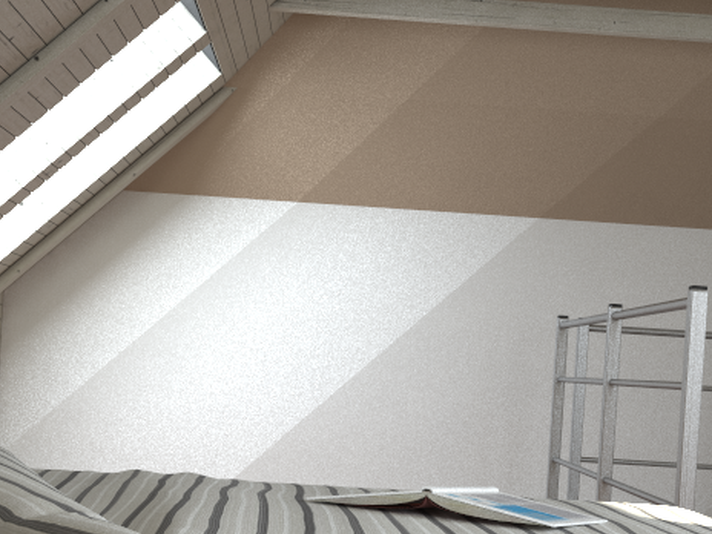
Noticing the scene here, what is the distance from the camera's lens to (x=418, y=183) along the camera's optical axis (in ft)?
18.3

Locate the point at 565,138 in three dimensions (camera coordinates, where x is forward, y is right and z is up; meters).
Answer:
(5.47, 0.84, 0.51)

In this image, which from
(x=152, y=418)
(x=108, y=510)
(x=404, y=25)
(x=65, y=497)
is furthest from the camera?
(x=152, y=418)

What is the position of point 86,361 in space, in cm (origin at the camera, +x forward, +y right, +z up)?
(558, -111, -39)

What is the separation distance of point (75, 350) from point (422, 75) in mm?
1803

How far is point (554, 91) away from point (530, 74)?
4.8 inches

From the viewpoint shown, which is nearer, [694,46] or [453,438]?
[694,46]

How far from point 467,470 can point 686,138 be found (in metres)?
1.62

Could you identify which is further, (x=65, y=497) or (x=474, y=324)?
(x=474, y=324)

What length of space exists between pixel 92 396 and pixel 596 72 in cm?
241

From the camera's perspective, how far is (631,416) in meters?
5.61

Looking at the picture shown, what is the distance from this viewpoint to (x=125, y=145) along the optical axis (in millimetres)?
5162

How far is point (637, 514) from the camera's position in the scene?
5.58ft

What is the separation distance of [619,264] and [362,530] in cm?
455

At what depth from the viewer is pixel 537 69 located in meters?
5.32

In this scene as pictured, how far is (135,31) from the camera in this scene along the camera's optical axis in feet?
13.1

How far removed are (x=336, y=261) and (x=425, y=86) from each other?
32.1 inches

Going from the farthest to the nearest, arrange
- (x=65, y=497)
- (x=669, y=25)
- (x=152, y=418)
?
(x=152, y=418)
(x=669, y=25)
(x=65, y=497)

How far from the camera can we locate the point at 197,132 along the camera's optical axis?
5493mm

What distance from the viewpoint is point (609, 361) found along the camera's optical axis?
3.42 m

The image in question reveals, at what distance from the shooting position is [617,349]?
3423 mm

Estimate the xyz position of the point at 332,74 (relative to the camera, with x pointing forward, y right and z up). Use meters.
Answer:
(5.35, -0.09, 0.74)

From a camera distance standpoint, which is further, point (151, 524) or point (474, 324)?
point (474, 324)
